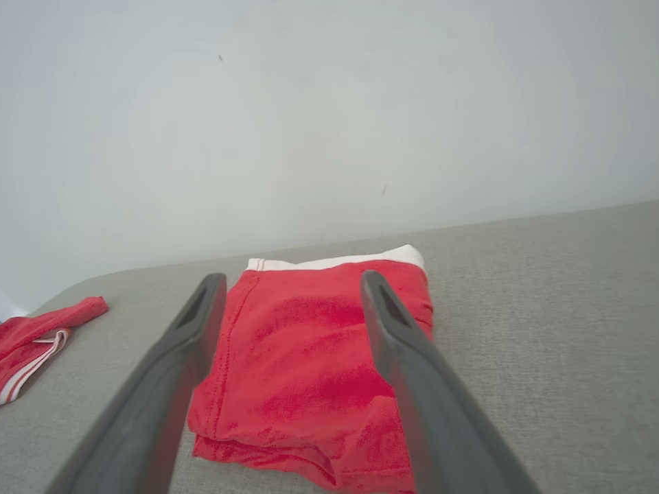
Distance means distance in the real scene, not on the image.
Kindly provide the distance between pixel (345,87) and pixel (257,162).
roughly 18.0 cm
How far off is pixel (627,441) from pixel (142,135)?
It's about 69.5 cm.
Is pixel (257,162) or is pixel (345,87) the farther one from the camera?
Pixel (257,162) lies farther out.
please estimate depth for pixel (490,215)
That's 52.7 cm.
Can you tell how far pixel (627,441) is from the camera?
Somewhere near 15.8 cm.
Any idea how far pixel (384,284) is from pixel (490,215)?
Approximately 48.2 cm.
At what distance from the camera does pixel (384,284) appear?
The depth is 10.5 cm.
Range to pixel (142,135)?
That's 57.7 cm.
